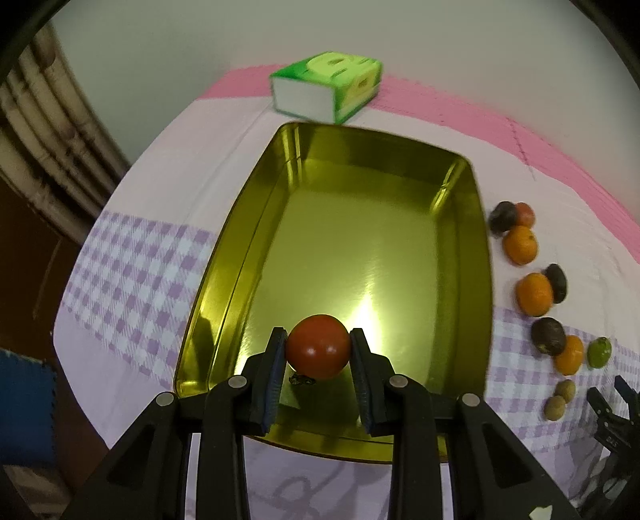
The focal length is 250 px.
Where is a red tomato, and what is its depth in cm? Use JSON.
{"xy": [319, 343], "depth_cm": 10.6}
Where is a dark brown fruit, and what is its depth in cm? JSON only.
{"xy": [503, 217], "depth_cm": 17.9}
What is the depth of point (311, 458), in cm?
13.4
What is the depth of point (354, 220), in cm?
20.3
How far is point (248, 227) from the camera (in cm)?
17.3
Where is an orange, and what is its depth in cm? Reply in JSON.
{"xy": [519, 243], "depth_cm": 17.1}
